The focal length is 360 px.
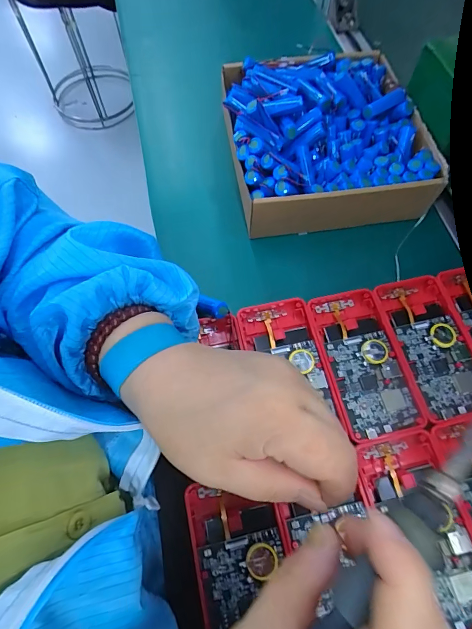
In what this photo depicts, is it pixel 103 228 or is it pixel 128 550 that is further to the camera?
pixel 103 228

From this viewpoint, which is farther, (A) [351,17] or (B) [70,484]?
(A) [351,17]

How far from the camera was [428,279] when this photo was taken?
0.331 metres

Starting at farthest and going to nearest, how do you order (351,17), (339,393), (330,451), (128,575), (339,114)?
(351,17)
(339,114)
(339,393)
(128,575)
(330,451)

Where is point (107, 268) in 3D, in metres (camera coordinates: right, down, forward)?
(-0.075, -0.027, 0.210)

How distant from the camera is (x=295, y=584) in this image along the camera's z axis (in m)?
0.154

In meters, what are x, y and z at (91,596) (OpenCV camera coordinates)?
(-0.070, 0.136, 0.175)

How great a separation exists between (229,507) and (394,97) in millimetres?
419

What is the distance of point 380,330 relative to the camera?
31.3cm

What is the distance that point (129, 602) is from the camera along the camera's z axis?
18.9cm

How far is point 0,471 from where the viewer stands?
0.169 meters

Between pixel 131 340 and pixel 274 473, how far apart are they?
10.6cm

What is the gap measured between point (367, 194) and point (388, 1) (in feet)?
1.721

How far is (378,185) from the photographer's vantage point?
0.337 meters

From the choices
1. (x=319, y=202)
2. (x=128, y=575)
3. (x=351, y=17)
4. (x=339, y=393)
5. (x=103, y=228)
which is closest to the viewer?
(x=128, y=575)

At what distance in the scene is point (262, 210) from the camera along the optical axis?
0.334 m

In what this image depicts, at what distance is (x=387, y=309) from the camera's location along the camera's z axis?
1.075 ft

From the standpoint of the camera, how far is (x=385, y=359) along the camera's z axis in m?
0.300

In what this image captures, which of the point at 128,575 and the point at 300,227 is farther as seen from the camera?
the point at 300,227

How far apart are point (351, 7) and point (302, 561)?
688 mm

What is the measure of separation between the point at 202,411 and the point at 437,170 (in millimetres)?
329

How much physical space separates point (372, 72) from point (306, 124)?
0.117 metres

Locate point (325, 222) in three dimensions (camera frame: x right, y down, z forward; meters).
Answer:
(0.091, -0.093, 0.366)
